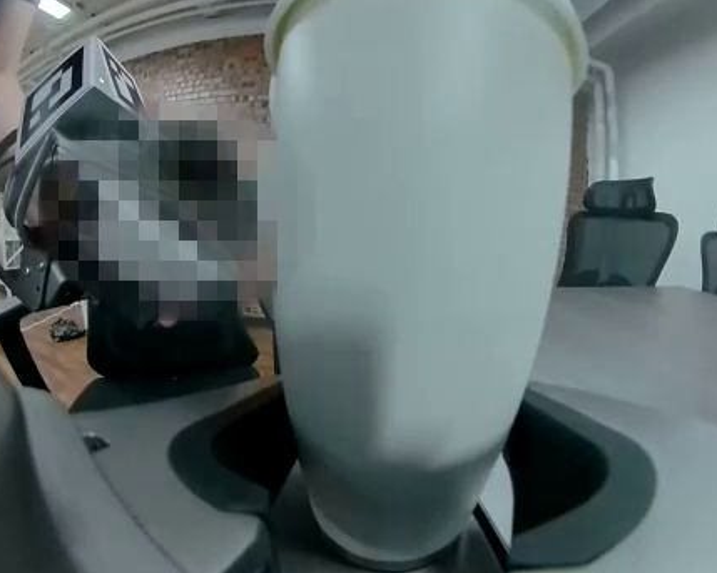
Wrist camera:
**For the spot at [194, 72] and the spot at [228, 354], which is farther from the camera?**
spot at [194, 72]

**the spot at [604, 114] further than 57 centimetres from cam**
Yes.

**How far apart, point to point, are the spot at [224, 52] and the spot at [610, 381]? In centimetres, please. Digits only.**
269.7

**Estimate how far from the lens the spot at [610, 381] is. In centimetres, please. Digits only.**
15.8

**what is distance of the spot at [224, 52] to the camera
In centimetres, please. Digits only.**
144.6

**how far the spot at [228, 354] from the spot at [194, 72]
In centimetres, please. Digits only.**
230.1

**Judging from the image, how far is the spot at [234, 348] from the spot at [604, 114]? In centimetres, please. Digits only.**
261.8

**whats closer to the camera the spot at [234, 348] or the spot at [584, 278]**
spot at [234, 348]

